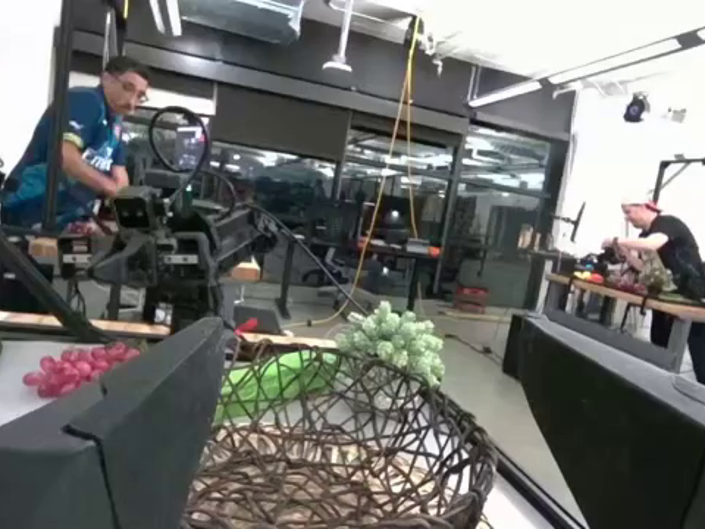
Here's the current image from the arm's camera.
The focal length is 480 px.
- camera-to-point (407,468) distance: 0.486 metres.
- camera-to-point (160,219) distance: 0.590 metres.
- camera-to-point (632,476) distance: 0.073 metres.
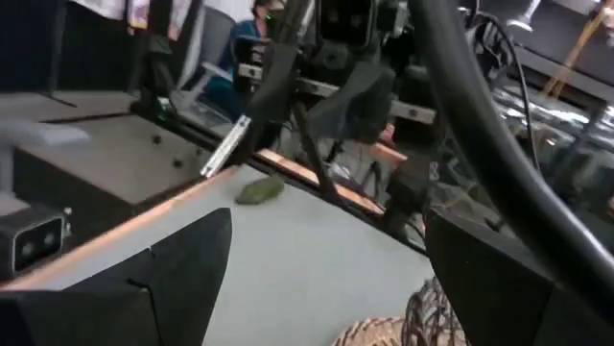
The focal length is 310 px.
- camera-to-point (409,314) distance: 0.264 metres.
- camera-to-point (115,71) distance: 2.975 metres.
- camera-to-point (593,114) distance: 3.701 metres.
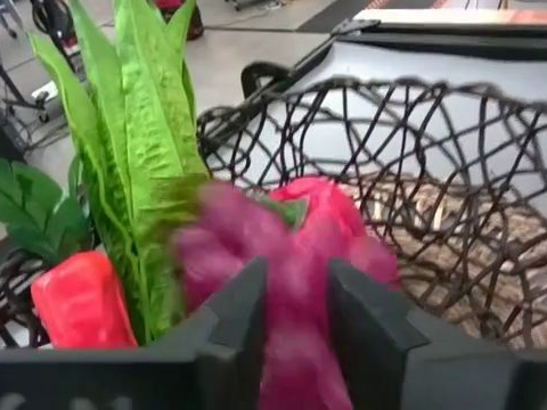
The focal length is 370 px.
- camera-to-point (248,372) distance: 0.070 metres.
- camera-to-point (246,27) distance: 3.237 metres.
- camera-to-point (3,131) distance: 2.093 metres.
